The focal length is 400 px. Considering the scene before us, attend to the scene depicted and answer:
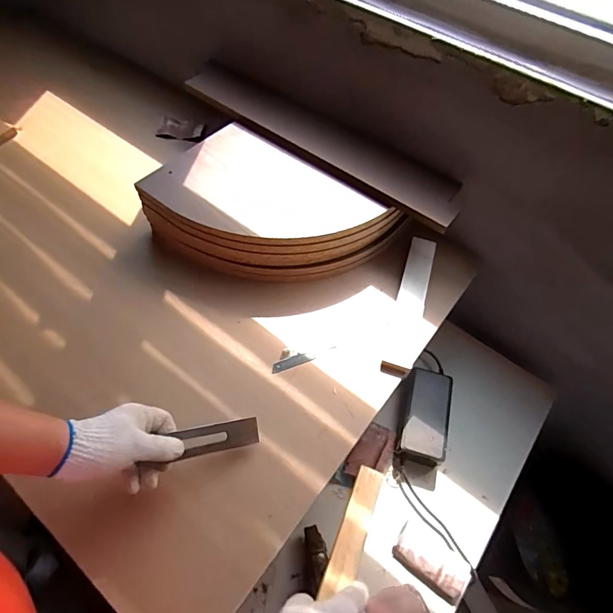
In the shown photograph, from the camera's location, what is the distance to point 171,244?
2.472 feet

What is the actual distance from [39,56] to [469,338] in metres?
1.553

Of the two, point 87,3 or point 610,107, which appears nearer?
point 610,107

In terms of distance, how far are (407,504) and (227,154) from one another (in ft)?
2.410

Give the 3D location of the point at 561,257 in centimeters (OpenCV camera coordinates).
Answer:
(44.0, -8.4, 70.0)

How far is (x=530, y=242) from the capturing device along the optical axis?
2.306ft

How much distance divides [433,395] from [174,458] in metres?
0.506

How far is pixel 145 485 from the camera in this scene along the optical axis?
1.633 ft

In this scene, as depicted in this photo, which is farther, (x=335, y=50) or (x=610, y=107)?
(x=335, y=50)

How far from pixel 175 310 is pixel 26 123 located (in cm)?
65.9

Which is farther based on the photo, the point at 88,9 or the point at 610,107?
the point at 88,9

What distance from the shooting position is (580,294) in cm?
73.8

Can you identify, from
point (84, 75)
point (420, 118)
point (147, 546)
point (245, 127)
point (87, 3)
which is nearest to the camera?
point (147, 546)

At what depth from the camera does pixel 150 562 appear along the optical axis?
0.517 m

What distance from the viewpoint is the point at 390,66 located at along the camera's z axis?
0.669 metres

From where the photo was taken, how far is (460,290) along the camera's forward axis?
2.504 feet

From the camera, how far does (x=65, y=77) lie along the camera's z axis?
129.5 centimetres

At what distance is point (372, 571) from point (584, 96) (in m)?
0.787

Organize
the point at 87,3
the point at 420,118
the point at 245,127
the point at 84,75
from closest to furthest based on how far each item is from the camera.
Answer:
the point at 420,118 < the point at 245,127 < the point at 87,3 < the point at 84,75

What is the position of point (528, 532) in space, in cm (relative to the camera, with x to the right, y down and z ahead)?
(57.7, 58.8, 105.1)

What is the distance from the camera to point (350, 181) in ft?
2.442

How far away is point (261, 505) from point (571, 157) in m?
0.660

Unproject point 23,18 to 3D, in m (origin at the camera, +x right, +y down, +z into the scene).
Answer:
(-0.860, -0.877, 1.233)
